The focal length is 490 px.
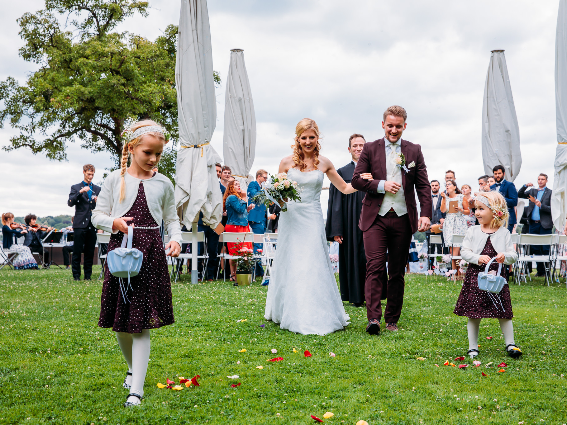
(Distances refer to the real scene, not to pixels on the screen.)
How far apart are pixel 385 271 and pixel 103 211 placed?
3093mm

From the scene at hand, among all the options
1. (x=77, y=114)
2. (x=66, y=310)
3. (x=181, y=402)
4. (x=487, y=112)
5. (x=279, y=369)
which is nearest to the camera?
(x=181, y=402)

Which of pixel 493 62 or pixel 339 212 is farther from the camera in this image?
pixel 493 62

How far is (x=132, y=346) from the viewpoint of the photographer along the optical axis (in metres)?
3.27

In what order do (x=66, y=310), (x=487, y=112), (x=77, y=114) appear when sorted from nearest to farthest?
(x=66, y=310), (x=487, y=112), (x=77, y=114)

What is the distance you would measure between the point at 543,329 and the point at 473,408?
2.90 m

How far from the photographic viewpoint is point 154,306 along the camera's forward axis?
3.24 meters

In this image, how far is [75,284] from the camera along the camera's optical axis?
9.64 meters

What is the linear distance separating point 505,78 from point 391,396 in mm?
11947

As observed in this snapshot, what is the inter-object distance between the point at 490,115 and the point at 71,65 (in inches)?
747

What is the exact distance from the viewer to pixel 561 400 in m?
3.09

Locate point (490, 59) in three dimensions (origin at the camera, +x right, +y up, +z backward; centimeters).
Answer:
(551, 406, -1300)

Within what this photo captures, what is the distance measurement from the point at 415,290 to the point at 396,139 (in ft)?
14.7

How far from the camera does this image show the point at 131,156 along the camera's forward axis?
3447mm

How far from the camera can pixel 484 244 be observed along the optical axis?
14.4 feet

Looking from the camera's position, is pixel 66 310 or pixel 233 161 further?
pixel 233 161

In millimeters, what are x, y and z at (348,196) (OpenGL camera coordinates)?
(968, 235, -7264)

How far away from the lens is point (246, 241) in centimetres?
1021

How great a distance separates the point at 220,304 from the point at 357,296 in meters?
2.01

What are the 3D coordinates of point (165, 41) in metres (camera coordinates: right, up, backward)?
(-6.02, 8.69, -25.09)

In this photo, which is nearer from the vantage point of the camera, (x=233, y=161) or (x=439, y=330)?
(x=439, y=330)

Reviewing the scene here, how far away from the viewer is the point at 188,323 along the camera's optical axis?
5.65m

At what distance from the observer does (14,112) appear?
23.5 metres
